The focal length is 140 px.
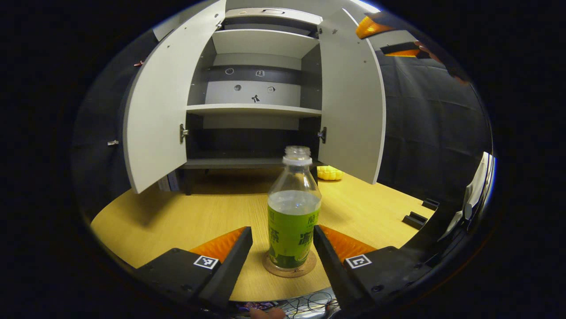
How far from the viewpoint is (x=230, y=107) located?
1.256 feet

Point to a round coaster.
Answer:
(290, 272)

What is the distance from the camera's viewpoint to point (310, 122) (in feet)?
1.87

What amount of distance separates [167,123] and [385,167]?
1485 mm

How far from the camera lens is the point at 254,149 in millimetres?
691

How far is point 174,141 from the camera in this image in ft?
0.99

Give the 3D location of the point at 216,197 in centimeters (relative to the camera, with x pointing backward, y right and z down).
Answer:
(-44.6, -23.1, 14.3)

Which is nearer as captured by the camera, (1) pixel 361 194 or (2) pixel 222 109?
(2) pixel 222 109

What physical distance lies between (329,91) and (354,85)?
0.13 m

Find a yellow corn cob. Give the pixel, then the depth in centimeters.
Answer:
(329, 173), 62.3 centimeters

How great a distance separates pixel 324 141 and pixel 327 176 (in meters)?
0.23

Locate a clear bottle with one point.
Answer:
(294, 212)

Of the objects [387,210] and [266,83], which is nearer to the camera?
[387,210]

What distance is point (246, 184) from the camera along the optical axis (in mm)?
569

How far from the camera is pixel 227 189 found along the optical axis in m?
0.52

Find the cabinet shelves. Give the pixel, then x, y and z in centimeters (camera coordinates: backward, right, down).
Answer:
(254,108), at (-41.6, -8.6, -19.1)

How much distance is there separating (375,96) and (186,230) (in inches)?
23.43

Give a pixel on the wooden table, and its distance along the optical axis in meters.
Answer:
(177, 221), 0.277 meters

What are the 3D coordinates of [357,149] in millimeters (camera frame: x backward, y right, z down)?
(-331, 197, -38)

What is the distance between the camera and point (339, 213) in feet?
1.27

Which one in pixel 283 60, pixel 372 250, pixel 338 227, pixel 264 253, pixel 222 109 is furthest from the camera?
pixel 283 60

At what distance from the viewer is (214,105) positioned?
36.6cm
